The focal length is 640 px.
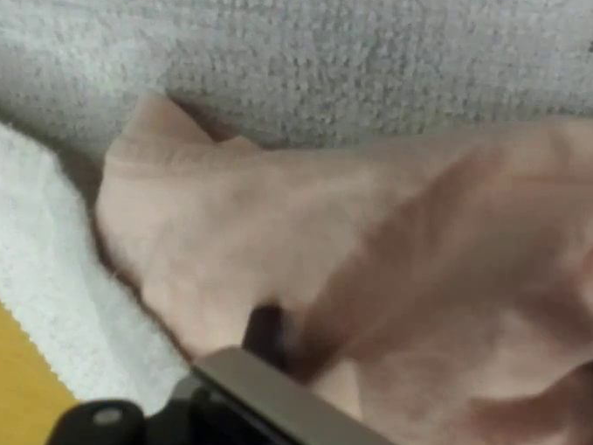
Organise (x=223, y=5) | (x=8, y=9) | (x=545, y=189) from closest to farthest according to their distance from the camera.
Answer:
(x=545, y=189) → (x=223, y=5) → (x=8, y=9)

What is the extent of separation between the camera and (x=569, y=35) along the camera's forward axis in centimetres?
15.1

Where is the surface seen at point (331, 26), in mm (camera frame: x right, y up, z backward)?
(9, 51, -170)

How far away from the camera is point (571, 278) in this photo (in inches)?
5.65

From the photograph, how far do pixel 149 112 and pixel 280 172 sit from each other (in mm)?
49

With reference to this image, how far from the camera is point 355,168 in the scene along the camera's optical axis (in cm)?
15.9

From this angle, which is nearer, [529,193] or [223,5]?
[529,193]

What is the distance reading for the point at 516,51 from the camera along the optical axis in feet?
0.515

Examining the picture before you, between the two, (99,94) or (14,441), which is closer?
(99,94)

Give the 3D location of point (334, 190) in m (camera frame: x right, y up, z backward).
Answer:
(0.010, 0.008, -0.160)

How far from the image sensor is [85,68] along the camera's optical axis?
0.205m

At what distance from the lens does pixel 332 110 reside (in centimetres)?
18.2

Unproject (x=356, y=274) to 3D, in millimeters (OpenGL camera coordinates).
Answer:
(15, -13, -157)

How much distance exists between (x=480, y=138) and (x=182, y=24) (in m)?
0.090

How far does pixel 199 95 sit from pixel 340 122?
44mm

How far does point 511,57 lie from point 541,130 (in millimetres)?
21

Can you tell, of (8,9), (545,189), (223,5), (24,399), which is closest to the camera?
(545,189)

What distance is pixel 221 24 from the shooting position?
0.181 metres

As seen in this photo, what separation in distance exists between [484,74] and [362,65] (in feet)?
0.106

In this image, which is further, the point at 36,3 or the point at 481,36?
the point at 36,3

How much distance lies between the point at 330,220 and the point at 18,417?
0.234 metres

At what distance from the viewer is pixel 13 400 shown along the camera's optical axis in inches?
12.27

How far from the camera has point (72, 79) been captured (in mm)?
208
